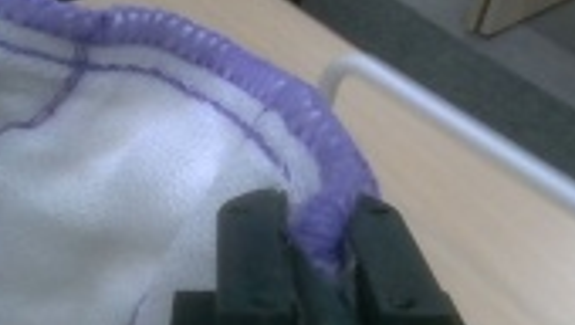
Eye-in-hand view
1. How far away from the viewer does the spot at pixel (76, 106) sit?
11.3 cm.
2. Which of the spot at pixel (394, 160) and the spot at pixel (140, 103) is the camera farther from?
The spot at pixel (394, 160).
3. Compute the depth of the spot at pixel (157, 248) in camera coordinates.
10.7 cm.
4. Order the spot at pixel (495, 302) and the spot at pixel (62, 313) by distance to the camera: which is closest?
The spot at pixel (62, 313).
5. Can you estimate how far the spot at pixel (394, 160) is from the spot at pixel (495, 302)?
12.5 cm.
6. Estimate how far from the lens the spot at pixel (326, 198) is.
10.0 cm.
